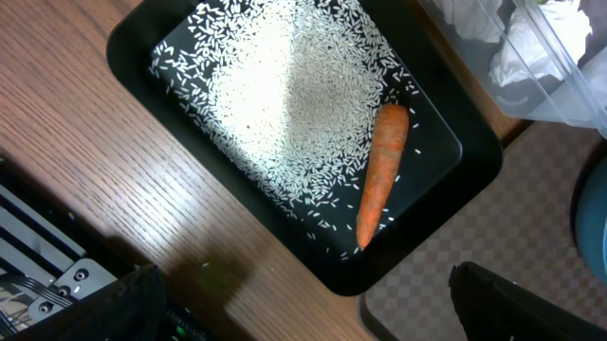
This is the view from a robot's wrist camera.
(1) Depth estimate for the tray at 448,173, please. Report lengths in centimetres. Just the number.
Solution: 29.1
(2) Which side would I find the tray at 448,173 on relative to my fingers, left or right?
Solution: right
